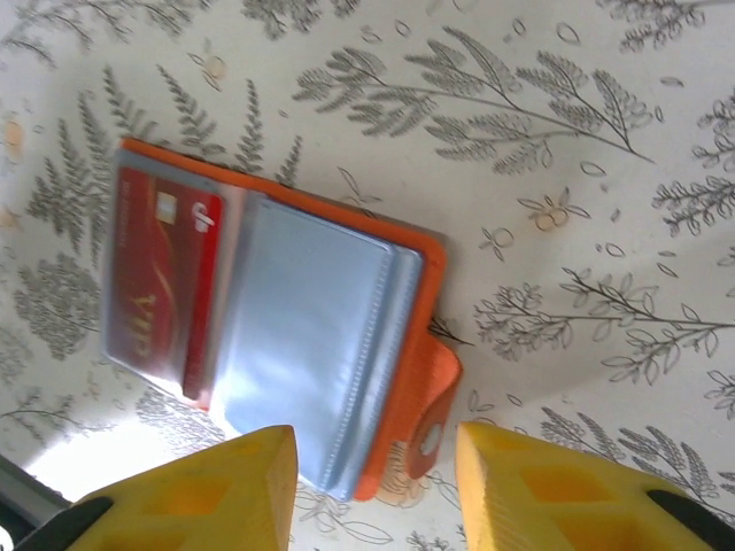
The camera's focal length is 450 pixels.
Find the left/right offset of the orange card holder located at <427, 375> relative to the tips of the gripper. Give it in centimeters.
Right: 1.7 centimeters.
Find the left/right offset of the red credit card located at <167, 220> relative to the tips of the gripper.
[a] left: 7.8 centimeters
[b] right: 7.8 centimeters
[a]
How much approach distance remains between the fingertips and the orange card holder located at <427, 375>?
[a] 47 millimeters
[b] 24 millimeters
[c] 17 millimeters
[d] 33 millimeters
[a]
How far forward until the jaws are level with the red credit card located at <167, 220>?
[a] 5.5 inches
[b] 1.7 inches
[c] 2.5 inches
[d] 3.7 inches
[d]
